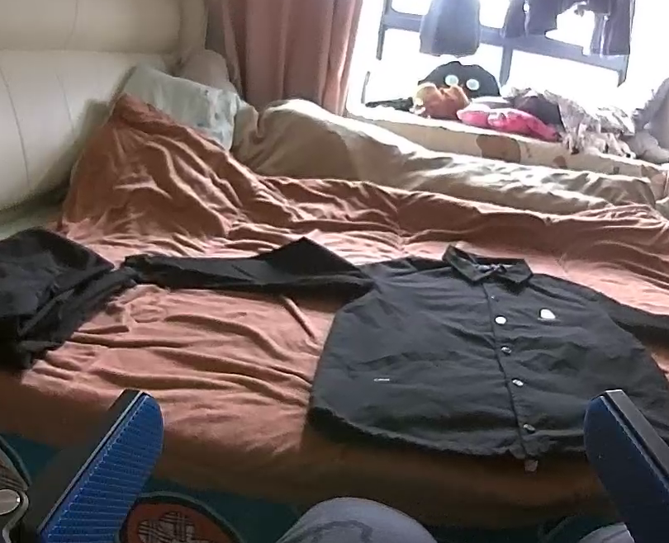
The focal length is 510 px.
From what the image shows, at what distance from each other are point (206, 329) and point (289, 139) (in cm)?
94.2

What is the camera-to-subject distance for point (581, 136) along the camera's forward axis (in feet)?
6.545

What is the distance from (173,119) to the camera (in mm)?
1335

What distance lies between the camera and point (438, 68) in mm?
2377

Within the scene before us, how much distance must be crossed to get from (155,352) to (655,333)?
0.797 m

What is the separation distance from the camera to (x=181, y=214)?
108.2 centimetres

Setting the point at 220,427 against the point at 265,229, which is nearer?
the point at 220,427

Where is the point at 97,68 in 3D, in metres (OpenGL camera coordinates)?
(-0.701, 0.575, -1.273)

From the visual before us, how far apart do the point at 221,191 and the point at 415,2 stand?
5.536 feet

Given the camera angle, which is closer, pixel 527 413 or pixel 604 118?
pixel 527 413

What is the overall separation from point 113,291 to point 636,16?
8.657 ft

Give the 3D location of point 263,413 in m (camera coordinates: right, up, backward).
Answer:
(-0.076, -0.149, -0.516)

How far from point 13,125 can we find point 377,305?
35.02 inches

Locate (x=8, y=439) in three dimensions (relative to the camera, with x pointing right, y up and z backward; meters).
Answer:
(-0.401, -0.210, -0.503)

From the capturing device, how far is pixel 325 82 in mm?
1889

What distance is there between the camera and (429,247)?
1183mm

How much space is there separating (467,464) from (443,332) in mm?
293

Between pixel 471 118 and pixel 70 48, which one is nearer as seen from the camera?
pixel 70 48

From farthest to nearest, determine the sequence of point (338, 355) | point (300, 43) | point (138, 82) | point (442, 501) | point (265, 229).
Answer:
1. point (300, 43)
2. point (138, 82)
3. point (265, 229)
4. point (338, 355)
5. point (442, 501)

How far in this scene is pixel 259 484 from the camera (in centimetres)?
45.4

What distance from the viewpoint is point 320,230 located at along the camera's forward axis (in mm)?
1196

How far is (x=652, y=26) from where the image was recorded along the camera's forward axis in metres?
2.017

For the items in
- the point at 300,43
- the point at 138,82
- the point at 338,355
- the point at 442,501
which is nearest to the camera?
the point at 442,501
